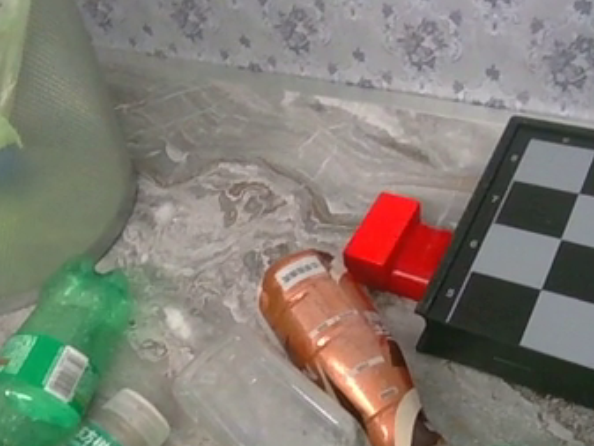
The depth of the spot at x=568, y=295 is 39.3 centimeters.
Straight-line distance, the spot at x=81, y=416 to the spot at x=543, y=60: 42.5 centimeters.
In the depth comparison of the spot at x=475, y=332 and the spot at x=4, y=312, the closer one is the spot at x=475, y=332.
As the crow flies, the spot at x=568, y=295 to the spot at x=73, y=170 is 32.2 centimeters.
The spot at x=81, y=416 is at a depth of 40.9 centimeters.
Seen from the camera, the spot at x=568, y=22 lies at a depth of 51.9 centimeters.
Of the spot at x=543, y=60 and the spot at x=73, y=170, the camera is closer to the spot at x=73, y=170.
